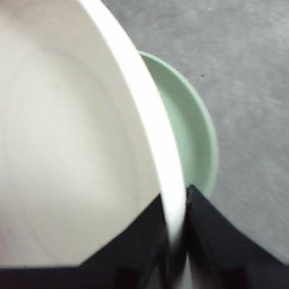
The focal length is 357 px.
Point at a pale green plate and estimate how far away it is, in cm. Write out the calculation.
Location: (190, 137)
Opposite edges: (168, 64), (211, 189)
Apparent span = sqrt((211 - 168)**2 + (189 - 64)**2) = 132 px
Actual span ~ 13.0 cm
Depth = focal length * actual span / apparent span = 357 * 13.0 / 132 = 35.2 cm
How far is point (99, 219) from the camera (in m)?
0.177
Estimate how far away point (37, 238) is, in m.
0.209
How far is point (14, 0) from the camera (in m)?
0.172
